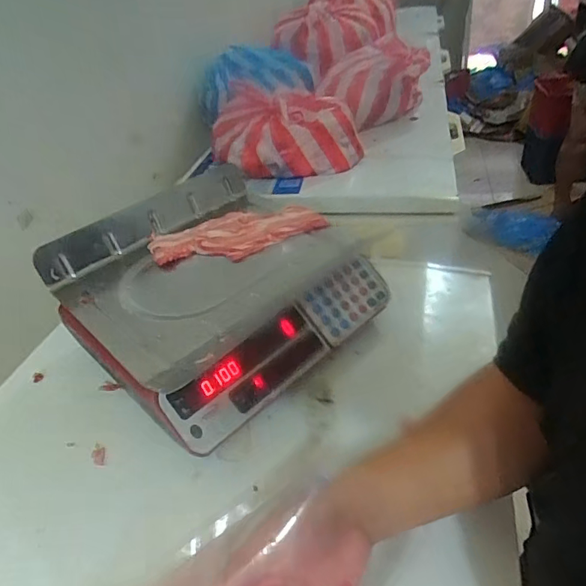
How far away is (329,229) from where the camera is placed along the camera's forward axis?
0.689 metres

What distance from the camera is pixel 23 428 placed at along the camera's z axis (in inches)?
22.99

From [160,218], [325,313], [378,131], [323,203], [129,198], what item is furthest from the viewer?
[129,198]

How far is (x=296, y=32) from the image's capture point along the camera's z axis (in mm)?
1434

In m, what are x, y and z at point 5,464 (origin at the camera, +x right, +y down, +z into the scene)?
(-0.327, 0.195, 0.539)

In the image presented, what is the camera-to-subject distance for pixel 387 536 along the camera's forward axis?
1.294ft

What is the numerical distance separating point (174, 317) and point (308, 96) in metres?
0.758

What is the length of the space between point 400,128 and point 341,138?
24.3cm

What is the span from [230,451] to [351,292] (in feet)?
0.828

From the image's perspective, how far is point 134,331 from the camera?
0.548 meters

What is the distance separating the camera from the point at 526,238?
2245 mm

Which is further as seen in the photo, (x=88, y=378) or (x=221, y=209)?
(x=221, y=209)

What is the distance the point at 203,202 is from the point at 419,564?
0.563 m

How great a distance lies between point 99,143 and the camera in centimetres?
110.4

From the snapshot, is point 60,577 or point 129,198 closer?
point 60,577

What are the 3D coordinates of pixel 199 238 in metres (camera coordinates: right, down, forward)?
(-0.135, -0.078, 0.683)

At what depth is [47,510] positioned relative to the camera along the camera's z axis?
499mm

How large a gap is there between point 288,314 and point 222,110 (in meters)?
0.751

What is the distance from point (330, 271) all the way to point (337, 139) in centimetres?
53.2

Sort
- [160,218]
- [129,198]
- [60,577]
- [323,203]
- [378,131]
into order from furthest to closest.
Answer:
[129,198], [378,131], [323,203], [160,218], [60,577]

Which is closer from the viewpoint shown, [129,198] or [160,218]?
[160,218]

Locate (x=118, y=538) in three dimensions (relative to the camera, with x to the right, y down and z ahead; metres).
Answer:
(-0.172, 0.242, 0.468)

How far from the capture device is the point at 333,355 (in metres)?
0.611
